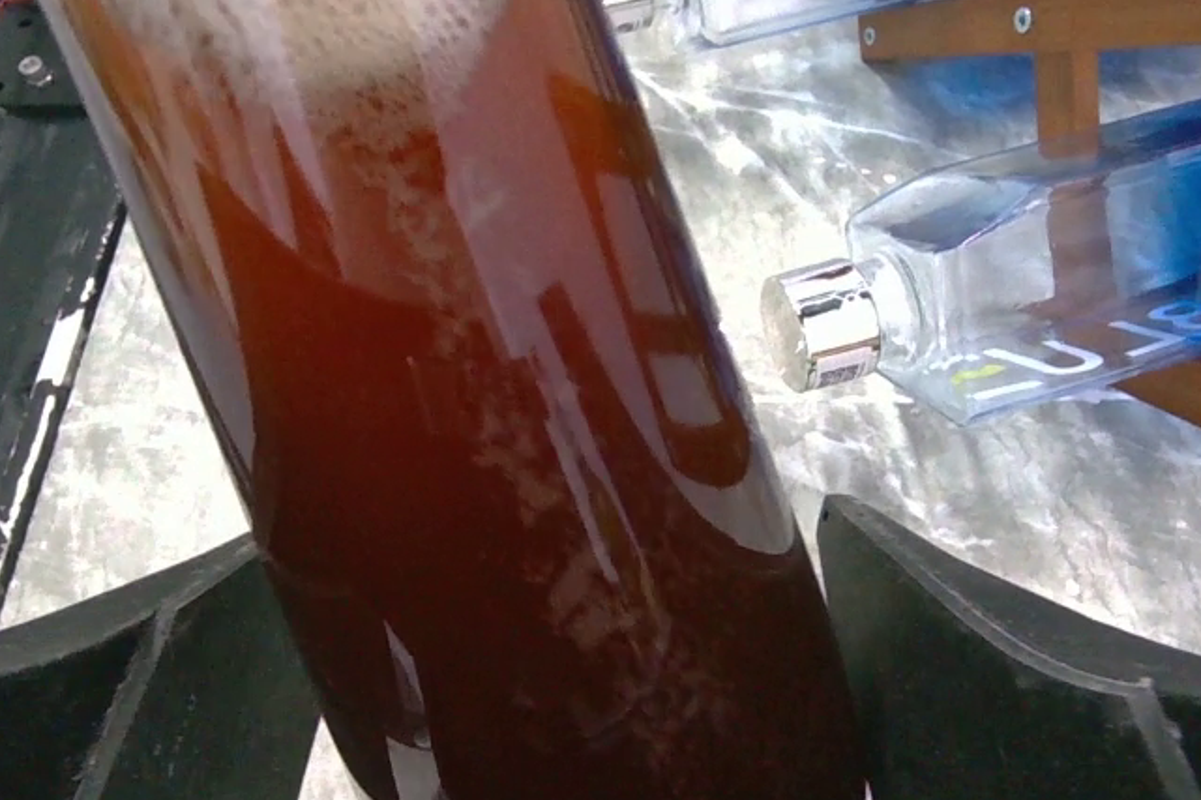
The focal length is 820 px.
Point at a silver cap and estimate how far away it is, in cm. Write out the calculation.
Location: (821, 317)
Endpoints: (807, 266), (836, 382)
Size in the image = √((836 − 807)² + (382 − 266)²) = 120 px
Real size ≈ 3.3 cm
Depth = focal length × real size / size in the image = 820 × 3.3 / 120 = 22.6 cm
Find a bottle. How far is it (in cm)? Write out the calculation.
Location: (1048, 274)
Endpoints: (1037, 146), (1101, 385)
Size in the image = √((1101 − 1037)² + (385 − 146)²) = 247 px
Real size ≈ 6.9 cm
Depth = focal length × real size / size in the image = 820 × 6.9 / 247 = 22.9 cm
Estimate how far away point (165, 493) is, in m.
0.291
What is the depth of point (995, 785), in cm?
7.6
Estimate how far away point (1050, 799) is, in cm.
6.6
